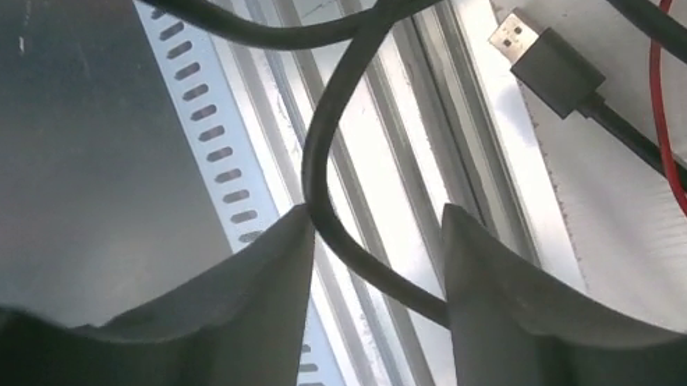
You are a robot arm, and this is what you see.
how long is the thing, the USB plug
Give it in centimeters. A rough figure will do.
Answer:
4 centimeters
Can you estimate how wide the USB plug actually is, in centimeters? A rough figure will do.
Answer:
2 centimeters
